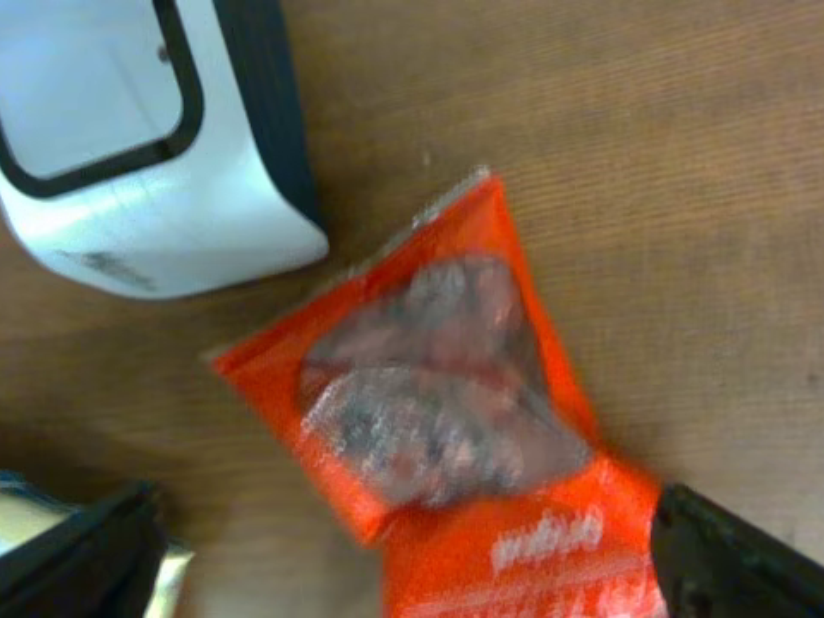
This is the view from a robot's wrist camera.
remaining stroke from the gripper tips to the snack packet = 0.065 m.
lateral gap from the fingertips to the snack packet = Right 0.003 m.
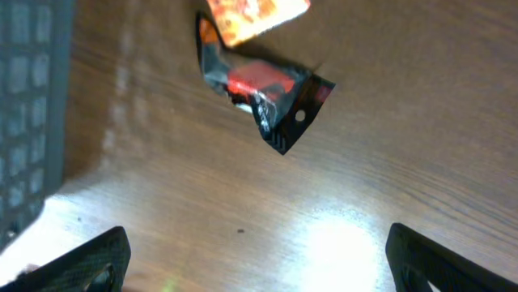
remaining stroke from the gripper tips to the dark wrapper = 0.161 m.
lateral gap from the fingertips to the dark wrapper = Right 0.018 m.
